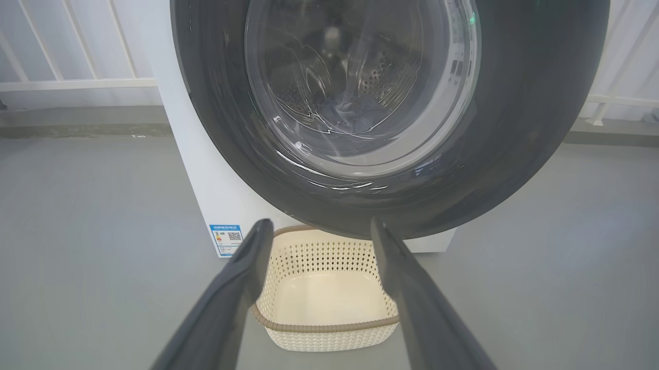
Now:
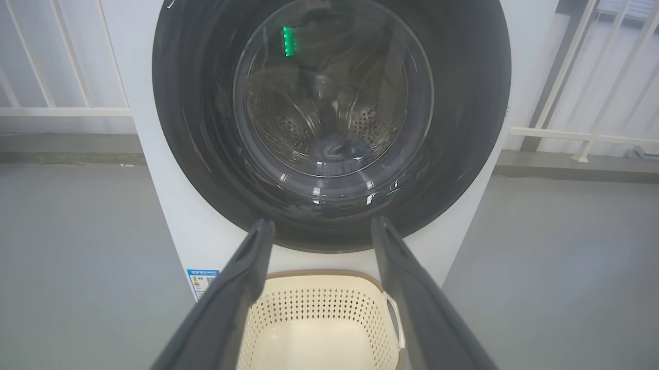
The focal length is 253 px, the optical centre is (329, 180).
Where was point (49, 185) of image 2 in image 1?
[66, 157]
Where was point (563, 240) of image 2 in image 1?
[573, 200]
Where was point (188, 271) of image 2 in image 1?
[211, 227]
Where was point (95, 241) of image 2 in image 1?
[117, 207]
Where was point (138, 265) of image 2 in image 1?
[159, 227]
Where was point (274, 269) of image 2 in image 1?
[290, 223]
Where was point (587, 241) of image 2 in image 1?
[597, 200]
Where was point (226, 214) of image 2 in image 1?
[245, 168]
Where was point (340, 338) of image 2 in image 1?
[355, 288]
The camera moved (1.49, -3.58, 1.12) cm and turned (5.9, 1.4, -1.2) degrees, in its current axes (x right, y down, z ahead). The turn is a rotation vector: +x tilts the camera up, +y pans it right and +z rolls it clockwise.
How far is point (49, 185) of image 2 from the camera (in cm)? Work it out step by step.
In image 1: (66, 157)
Lens distortion: too large to triangulate
Depth ≈ 86.9 cm
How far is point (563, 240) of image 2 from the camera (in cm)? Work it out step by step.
In image 1: (573, 200)
Lens distortion: too large to triangulate
Depth ≈ 86.8 cm
